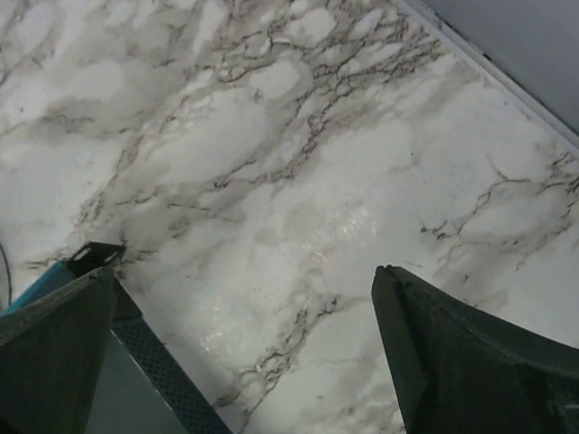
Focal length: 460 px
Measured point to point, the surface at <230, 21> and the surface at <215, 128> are 7.4 cm apart.
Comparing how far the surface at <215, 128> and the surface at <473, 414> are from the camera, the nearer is the surface at <473, 414>.
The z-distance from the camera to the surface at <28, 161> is 31.4 cm.
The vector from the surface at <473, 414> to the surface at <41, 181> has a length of 31.2 cm.
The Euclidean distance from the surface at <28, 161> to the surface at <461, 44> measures 30.0 cm.
